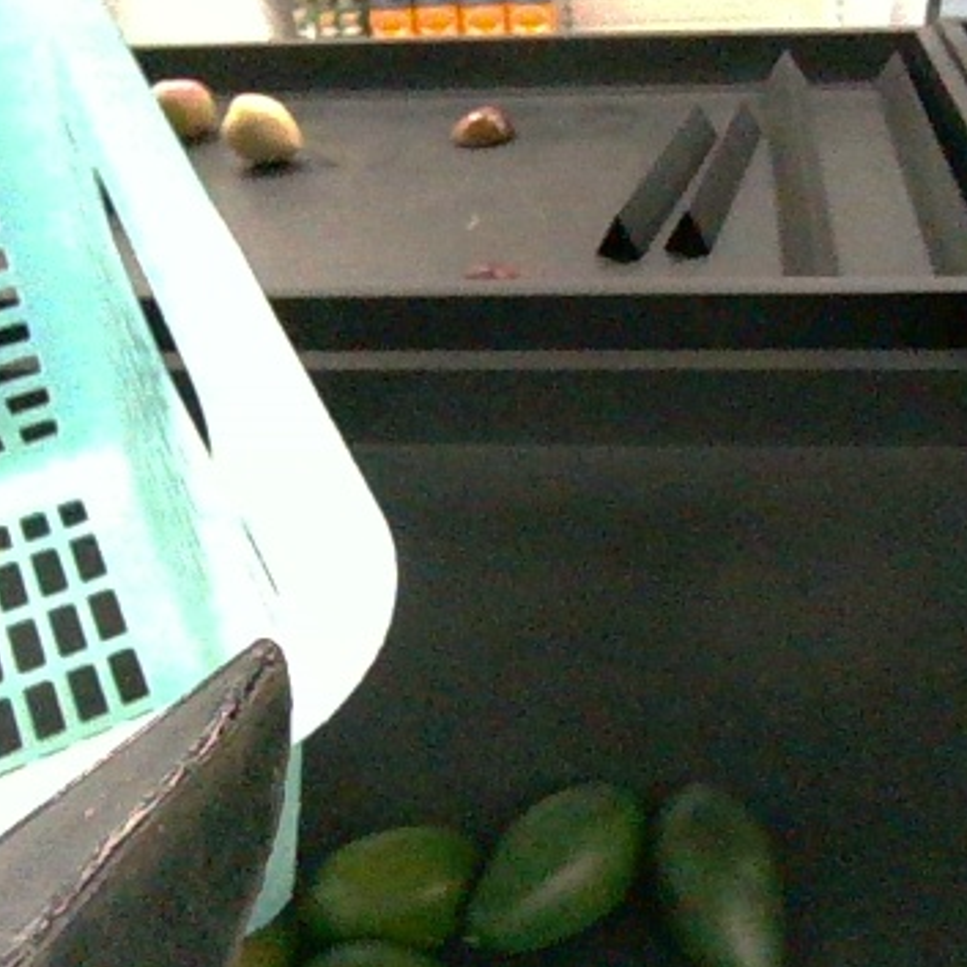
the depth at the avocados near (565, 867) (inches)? Looks like 19 inches.
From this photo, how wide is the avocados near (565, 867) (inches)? Probably around 2 inches.
